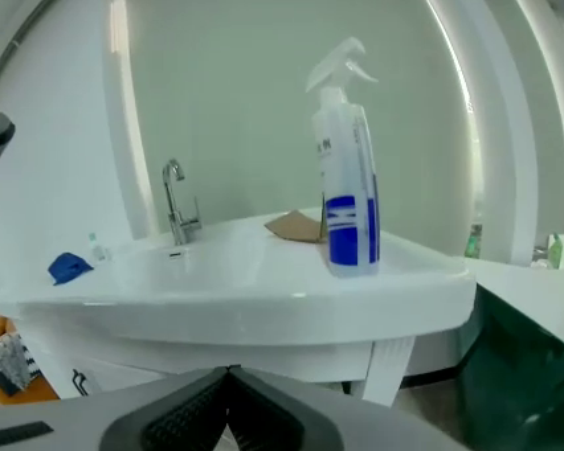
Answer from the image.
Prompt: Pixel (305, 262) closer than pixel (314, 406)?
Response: no

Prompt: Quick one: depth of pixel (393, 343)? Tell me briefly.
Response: Depth: 7.5 in.

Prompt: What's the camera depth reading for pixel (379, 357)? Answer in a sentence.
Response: It's roughly 7.6 in from the lens.

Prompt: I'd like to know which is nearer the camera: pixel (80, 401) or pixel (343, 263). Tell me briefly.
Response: pixel (80, 401)

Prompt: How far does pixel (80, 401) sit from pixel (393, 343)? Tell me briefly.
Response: Close to 10.4 in.

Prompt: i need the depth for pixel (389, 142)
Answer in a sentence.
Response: That's 31.9 in.

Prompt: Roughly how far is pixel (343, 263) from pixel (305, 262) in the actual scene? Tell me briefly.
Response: Approximately 3.1 in.

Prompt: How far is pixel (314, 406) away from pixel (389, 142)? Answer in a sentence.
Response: It's about 37.9 in.

